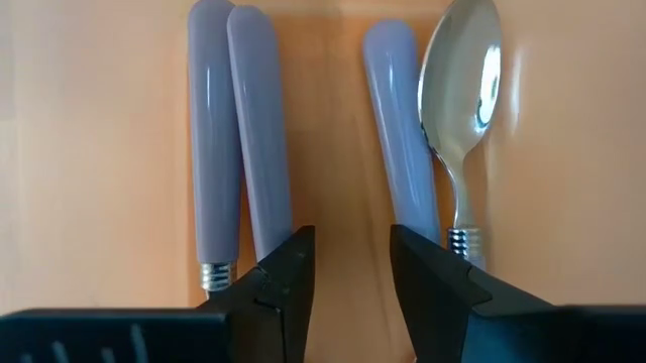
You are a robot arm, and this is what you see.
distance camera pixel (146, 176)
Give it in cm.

Somewhere near 11.3 cm.

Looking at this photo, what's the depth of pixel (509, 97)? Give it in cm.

The depth is 11.6 cm.

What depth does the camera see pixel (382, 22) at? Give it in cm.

Maybe 10.2 cm.

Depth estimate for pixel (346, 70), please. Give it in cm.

Maybe 11.3 cm.

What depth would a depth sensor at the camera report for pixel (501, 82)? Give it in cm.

It's roughly 11.5 cm from the lens.

